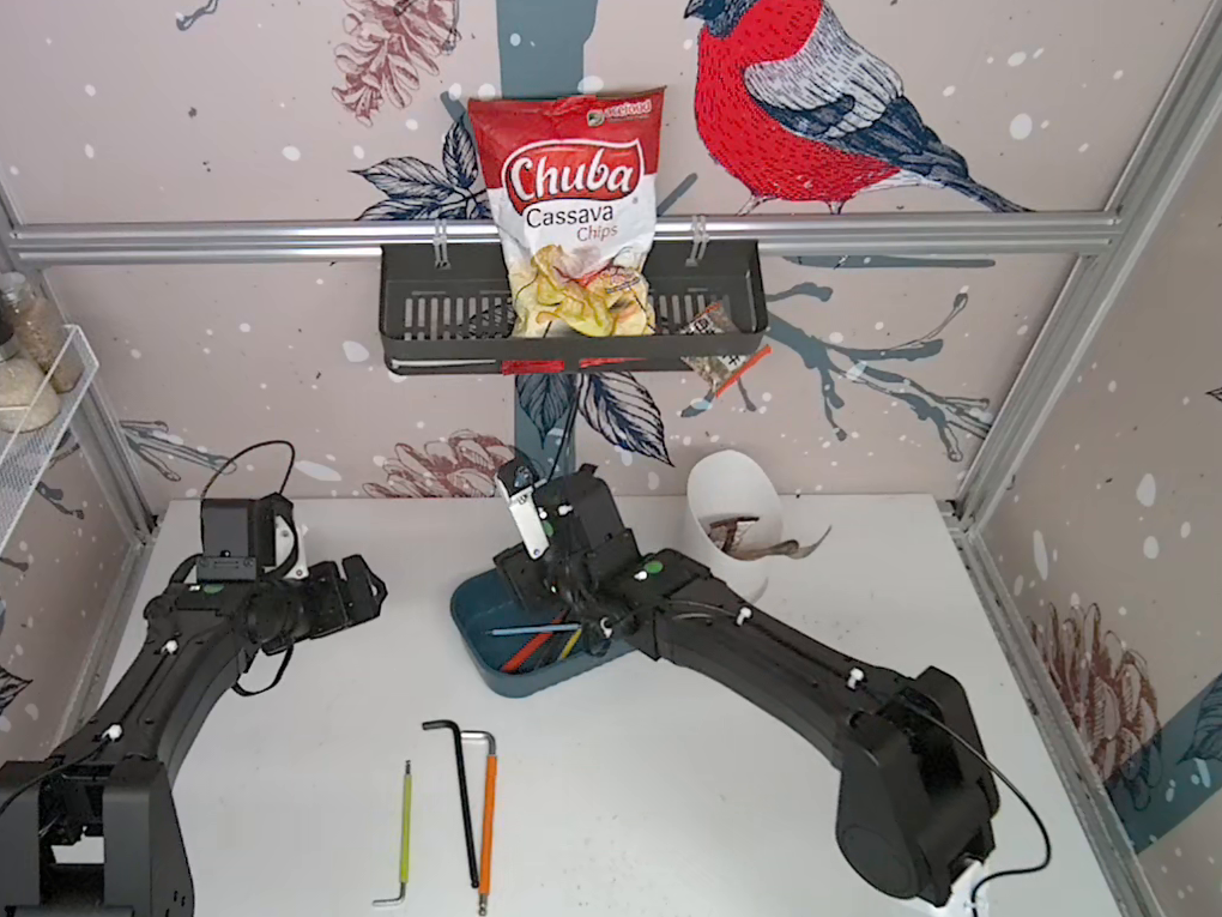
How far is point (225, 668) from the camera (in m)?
0.637
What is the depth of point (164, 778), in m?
0.488
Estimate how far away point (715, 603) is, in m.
0.659
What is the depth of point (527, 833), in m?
0.928
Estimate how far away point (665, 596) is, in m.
0.677
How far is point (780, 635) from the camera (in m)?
0.618
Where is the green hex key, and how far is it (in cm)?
(409, 786), 96.4 cm
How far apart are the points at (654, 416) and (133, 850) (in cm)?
90.8
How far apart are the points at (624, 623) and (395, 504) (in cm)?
66.3
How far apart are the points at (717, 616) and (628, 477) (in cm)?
63.3
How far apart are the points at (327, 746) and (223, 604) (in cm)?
37.9
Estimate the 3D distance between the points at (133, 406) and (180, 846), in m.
0.804
